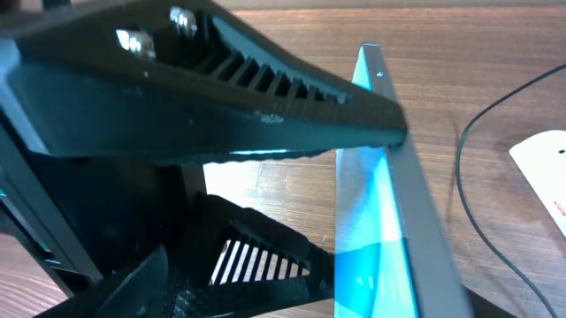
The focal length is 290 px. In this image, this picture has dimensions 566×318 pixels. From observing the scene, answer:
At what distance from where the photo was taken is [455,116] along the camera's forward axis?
1.291ft

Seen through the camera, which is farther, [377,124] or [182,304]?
[182,304]

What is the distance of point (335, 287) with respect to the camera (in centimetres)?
11.4

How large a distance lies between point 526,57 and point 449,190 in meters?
0.227

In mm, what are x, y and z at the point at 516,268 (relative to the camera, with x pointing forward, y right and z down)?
(326, 271, 126)

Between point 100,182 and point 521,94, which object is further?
point 521,94

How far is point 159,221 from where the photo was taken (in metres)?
0.113

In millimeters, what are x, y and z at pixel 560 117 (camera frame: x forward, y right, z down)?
(368, 362, -52)

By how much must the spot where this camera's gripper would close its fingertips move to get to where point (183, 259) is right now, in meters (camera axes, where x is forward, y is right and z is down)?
(0.027, -0.041, 0.008)

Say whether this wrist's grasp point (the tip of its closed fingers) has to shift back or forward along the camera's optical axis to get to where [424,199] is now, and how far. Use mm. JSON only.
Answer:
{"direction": "back", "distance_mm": 36}

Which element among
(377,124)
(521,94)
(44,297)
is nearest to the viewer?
(377,124)

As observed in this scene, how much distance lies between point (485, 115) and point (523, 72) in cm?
8.4

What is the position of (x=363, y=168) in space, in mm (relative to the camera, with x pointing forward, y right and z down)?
(94, 27, 3)

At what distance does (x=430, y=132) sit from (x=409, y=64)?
0.372 feet

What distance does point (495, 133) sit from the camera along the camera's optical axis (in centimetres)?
37.6

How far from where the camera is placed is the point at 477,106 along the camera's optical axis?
0.392 meters

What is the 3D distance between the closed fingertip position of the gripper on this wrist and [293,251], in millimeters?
32

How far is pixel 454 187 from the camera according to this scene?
1.198 ft

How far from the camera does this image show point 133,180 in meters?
0.091

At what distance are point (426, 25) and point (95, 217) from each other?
0.514 metres

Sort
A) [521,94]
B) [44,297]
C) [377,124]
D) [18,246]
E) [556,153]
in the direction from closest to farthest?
[377,124], [556,153], [521,94], [44,297], [18,246]

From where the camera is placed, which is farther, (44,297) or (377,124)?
(44,297)

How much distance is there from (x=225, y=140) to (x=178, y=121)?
1.0 centimetres

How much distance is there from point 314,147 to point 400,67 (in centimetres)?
42.6

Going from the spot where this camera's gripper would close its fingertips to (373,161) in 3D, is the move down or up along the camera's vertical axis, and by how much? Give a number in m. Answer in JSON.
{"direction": "up", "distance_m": 0.034}

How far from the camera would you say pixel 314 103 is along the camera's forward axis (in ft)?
0.216

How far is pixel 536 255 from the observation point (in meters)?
0.326
